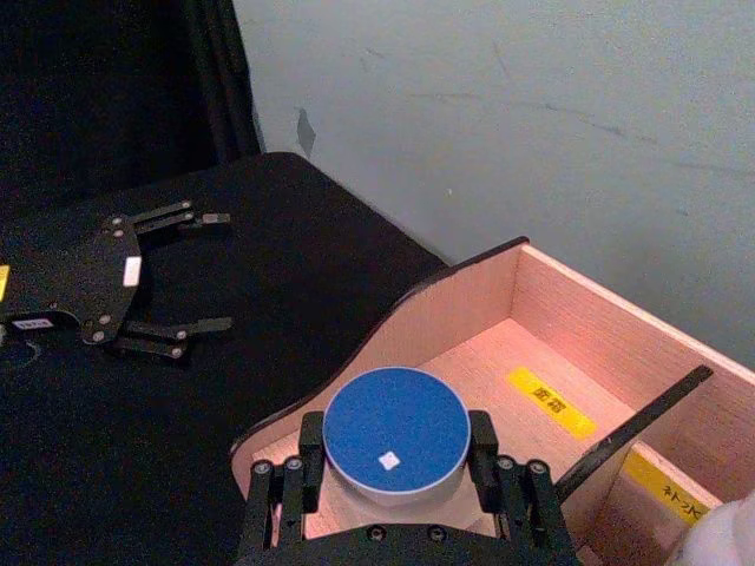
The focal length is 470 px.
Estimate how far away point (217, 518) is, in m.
0.285
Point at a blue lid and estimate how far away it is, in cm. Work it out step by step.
Position in the image: (396, 423)
Opposite edges: (324, 444), (468, 415)
Size in pixels = sqrt((468 - 324)^2 + (444 - 415)^2) = 147 px
Actual size: about 4.7 cm
Distance from the camera = focal length * actual size / size in pixels = 470 * 4.7 / 147 = 15.0 cm
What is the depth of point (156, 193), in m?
0.681
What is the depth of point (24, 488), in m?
0.311
